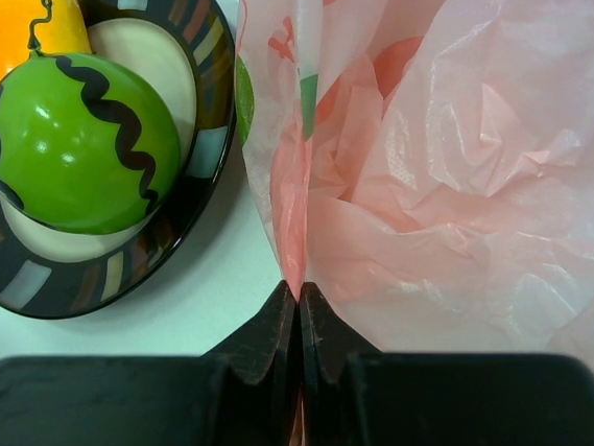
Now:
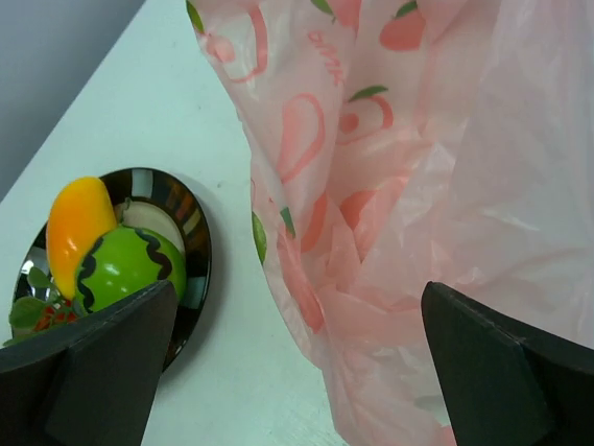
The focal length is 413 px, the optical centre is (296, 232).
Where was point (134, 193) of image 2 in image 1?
[121, 4]
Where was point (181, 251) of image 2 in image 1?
[187, 91]
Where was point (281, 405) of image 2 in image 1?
hidden
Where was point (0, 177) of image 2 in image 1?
out of view
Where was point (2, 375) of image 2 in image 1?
on the gripper
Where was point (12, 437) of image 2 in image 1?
on the gripper
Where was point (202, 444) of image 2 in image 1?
hidden
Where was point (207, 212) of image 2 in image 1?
[233, 36]
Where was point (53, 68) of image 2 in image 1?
out of view
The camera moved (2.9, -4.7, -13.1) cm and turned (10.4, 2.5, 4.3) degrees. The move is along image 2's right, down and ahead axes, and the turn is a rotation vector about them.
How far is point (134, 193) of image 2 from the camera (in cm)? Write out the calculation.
In image 1: (121, 4)
Lens distortion: small
With the camera's turn undone = (121, 4) rotated by (-10.4, -2.5, -4.3) degrees = (100, 104)
Shift in y = 104 - 193 = -89 px
Pixels from centre = 104 - 232 = -128 px
Depth = (focal length * move down - pixels from centre * move ahead) / shift = (413 * (-4.7) - (-128) * (-13.1)) / (-89) = (-1941.1 - 1676.8) / (-89) = -3617.9 / (-89) = 40.7 cm
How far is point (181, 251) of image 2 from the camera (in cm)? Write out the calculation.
In image 1: (187, 91)
Lens distortion: small
With the camera's turn undone = (187, 91) rotated by (-10.4, -2.5, -4.3) degrees = (165, 178)
Shift in y = 178 - 251 = -73 px
Pixels from centre = 178 - 232 = -54 px
Depth = (focal length * move down - pixels from centre * move ahead) / shift = (413 * (-4.7) - (-54) * (-13.1)) / (-73) = (-1941.1 - 707.4) / (-73) = -2648.5 / (-73) = 36.3 cm
